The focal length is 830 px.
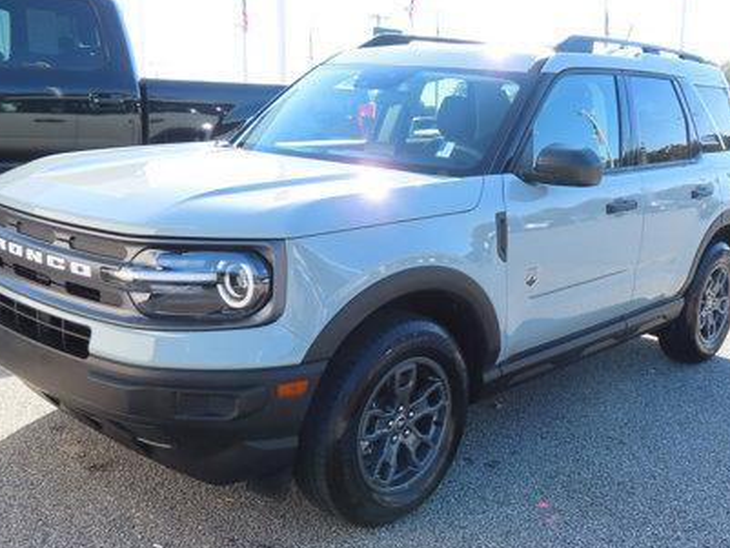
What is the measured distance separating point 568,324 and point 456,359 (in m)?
0.89

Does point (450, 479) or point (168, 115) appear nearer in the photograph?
point (450, 479)

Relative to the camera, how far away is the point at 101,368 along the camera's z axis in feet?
8.92

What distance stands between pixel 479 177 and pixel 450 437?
1070 millimetres

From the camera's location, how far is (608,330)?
4.23 metres

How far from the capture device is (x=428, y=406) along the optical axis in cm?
331

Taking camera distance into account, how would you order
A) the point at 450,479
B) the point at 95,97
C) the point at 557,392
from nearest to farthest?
the point at 450,479 < the point at 557,392 < the point at 95,97

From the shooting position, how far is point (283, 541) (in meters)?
3.10

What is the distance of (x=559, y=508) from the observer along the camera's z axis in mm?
3384

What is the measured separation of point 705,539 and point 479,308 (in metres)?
1.27

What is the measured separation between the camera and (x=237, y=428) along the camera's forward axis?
264 centimetres

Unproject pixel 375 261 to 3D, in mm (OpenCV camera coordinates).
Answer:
(41, -44, 2907)

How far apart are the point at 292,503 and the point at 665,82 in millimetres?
3146

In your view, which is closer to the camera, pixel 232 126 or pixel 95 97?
pixel 232 126

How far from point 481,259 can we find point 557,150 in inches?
21.6

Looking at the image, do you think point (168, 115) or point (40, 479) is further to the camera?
point (168, 115)

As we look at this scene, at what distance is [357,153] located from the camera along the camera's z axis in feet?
12.3

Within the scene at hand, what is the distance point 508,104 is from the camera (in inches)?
144

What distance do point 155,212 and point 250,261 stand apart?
0.36 meters

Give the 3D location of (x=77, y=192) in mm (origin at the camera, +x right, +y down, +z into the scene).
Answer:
(-1022, -291, 3095)

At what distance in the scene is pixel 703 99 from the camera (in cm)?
508

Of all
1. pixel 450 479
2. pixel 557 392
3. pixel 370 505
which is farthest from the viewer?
pixel 557 392

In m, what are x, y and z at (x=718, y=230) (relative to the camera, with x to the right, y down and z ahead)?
(2.23, -0.28, 5.11)
